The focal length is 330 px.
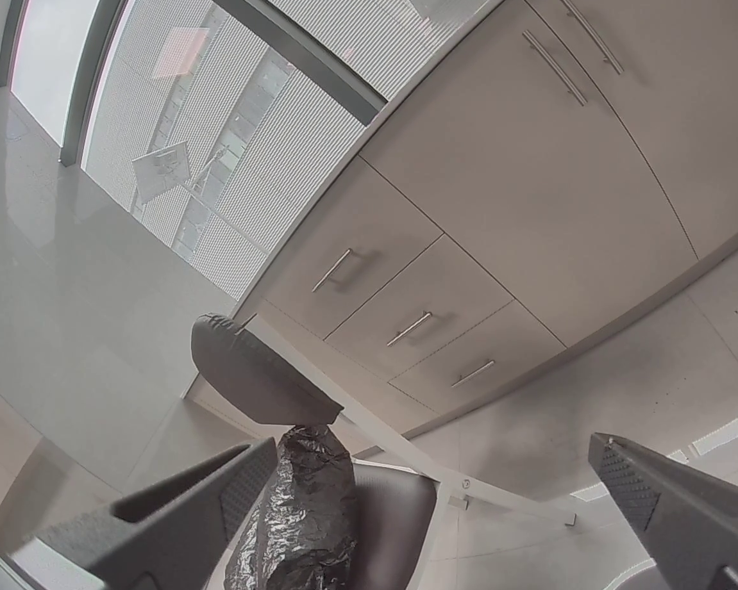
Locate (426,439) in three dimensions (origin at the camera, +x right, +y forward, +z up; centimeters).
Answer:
(19.9, 116.5, -53.7)

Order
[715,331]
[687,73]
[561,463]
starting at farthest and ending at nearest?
[561,463] > [715,331] > [687,73]

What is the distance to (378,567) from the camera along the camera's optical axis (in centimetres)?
38.2

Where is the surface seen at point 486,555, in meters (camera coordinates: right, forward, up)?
(0.267, 0.671, -0.655)

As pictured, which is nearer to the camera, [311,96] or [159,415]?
[311,96]

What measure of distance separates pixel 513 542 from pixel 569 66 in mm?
988

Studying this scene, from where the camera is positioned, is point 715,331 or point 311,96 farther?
point 311,96

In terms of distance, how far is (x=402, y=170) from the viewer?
0.567 m

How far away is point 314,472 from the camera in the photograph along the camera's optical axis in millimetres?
468

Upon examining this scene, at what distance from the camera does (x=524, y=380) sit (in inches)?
36.35

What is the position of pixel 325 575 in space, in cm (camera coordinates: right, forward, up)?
(-7.1, 36.7, -36.9)

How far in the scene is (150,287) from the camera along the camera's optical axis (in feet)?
4.679

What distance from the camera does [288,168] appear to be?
1.143 metres

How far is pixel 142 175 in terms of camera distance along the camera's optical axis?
1.342 m

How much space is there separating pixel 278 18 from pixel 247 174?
0.565m

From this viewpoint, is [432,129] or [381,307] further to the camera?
[381,307]

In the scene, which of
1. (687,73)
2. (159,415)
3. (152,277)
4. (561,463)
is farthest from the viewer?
(152,277)

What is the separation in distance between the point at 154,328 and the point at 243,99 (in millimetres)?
1005

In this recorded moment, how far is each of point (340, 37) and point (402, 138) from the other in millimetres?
643

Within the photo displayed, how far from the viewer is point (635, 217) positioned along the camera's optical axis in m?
0.499

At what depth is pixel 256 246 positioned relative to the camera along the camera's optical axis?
142.7 cm

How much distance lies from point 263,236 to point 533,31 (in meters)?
1.225

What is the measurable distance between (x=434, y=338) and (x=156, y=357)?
1.185 metres
